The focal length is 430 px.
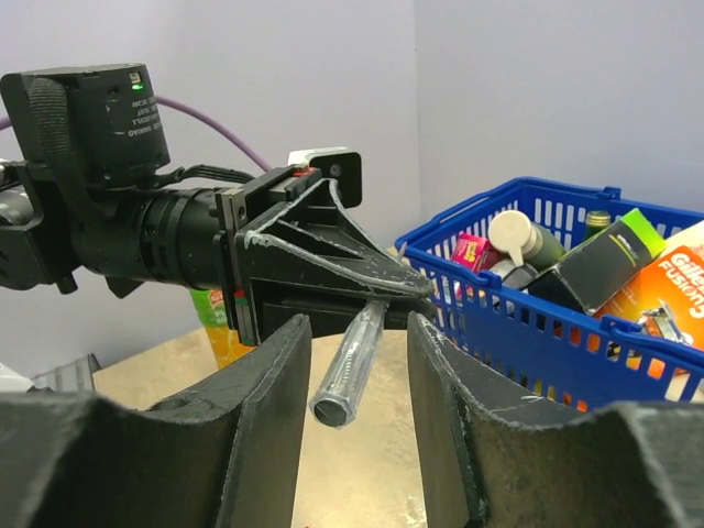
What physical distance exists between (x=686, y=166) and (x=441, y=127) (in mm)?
443

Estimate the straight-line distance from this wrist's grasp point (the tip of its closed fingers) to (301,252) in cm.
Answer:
5.0

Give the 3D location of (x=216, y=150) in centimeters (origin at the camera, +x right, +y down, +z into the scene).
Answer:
(-24.1, -20.1, 71.9)

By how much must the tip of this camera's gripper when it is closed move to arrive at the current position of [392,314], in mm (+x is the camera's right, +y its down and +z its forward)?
(15, 0, 35)

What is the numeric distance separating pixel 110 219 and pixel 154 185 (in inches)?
1.19

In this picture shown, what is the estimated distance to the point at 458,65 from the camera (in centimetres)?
77.6

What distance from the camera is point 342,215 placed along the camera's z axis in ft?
0.756

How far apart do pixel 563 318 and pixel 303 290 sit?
267 millimetres

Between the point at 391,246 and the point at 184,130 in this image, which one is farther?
the point at 391,246

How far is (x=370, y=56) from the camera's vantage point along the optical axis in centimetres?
81.2

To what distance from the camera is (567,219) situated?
623 mm

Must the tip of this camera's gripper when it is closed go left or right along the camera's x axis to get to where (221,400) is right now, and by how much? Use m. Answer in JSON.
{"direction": "left", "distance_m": 0.023}

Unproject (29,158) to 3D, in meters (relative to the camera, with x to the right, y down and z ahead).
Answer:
(-0.180, -0.061, 0.233)

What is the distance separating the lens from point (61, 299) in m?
0.675

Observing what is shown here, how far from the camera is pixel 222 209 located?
0.634 feet

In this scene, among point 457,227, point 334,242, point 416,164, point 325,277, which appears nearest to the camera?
point 325,277

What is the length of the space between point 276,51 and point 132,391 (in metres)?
0.589

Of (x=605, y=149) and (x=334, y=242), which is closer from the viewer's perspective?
(x=334, y=242)

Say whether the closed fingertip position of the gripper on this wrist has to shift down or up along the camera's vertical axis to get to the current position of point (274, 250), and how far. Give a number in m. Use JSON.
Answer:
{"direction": "up", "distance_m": 0.027}

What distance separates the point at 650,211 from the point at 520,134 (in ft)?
0.839

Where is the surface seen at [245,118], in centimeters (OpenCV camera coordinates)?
(-19.4, -25.7, 72.8)

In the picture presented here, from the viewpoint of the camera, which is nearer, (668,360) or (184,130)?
(668,360)

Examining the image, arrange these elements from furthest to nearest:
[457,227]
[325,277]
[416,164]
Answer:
[416,164] → [457,227] → [325,277]

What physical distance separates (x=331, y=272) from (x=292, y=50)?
671 mm

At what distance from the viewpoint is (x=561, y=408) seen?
72 millimetres

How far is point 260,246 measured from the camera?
0.187 m

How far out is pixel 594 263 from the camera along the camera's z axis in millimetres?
411
